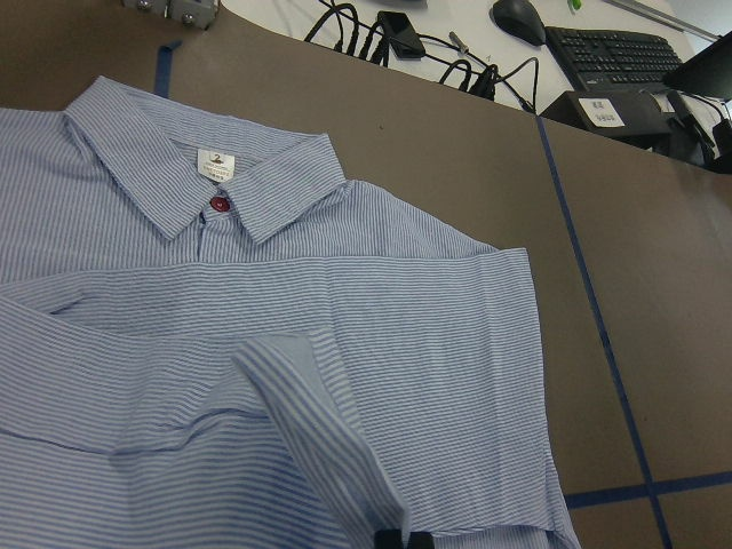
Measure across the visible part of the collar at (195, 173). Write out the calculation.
True size ≈ 14.9 cm
Edge pixels: (89, 146), (314, 204)
Size in pixels = √((314 - 89)² + (204 - 146)²) = 232 px
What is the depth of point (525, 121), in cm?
59.1
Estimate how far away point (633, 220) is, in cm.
60.9
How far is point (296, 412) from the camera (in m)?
0.190
